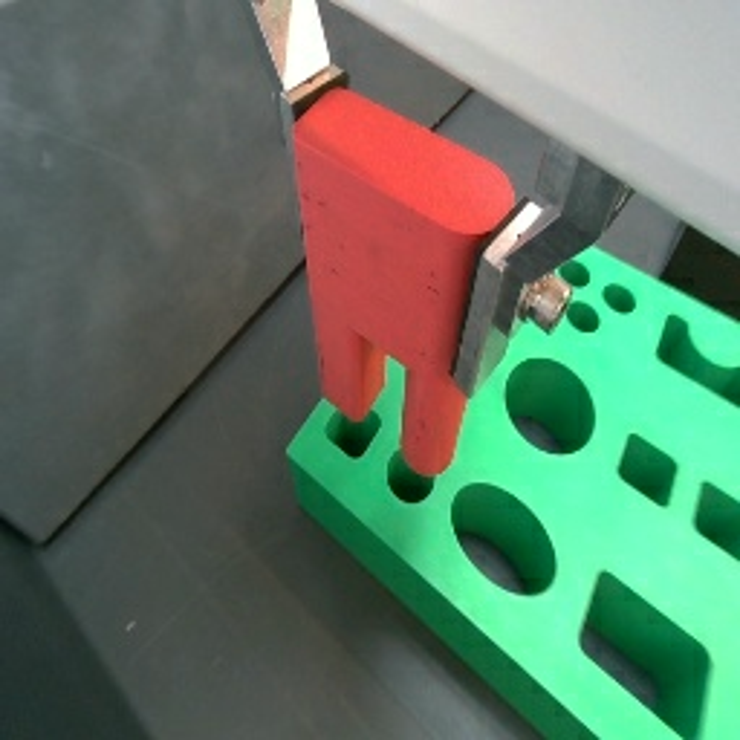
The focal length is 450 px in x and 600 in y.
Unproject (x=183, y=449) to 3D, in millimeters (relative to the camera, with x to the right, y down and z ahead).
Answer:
(-125, 40, 318)

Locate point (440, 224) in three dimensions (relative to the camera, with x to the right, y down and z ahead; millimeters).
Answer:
(20, -28, 114)

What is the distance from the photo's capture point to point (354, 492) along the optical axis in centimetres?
24.7

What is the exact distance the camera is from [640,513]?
0.784 ft

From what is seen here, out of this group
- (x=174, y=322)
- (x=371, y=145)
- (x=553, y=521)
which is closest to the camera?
(x=371, y=145)

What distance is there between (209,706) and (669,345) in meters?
0.344

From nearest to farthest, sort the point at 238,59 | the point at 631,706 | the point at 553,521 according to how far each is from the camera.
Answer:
1. the point at 631,706
2. the point at 553,521
3. the point at 238,59

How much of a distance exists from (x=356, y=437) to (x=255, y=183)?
7.31 inches

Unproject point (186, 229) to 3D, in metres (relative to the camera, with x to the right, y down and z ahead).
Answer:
(-0.131, -0.081, 0.338)

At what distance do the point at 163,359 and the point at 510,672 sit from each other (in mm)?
267

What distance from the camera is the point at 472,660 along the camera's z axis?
241mm

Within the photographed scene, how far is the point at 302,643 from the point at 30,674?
12.8 cm

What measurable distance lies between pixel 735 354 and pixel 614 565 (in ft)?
0.501

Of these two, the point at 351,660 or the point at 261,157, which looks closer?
the point at 351,660

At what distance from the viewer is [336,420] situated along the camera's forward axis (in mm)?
279

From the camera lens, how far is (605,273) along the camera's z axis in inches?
12.71

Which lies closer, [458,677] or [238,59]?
[458,677]

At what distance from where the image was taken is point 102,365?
0.992ft

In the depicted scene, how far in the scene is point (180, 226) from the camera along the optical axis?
335mm

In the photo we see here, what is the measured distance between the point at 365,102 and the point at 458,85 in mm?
468

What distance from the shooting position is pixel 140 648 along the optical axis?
0.257m

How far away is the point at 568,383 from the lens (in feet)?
0.950

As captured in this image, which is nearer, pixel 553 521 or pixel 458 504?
pixel 553 521
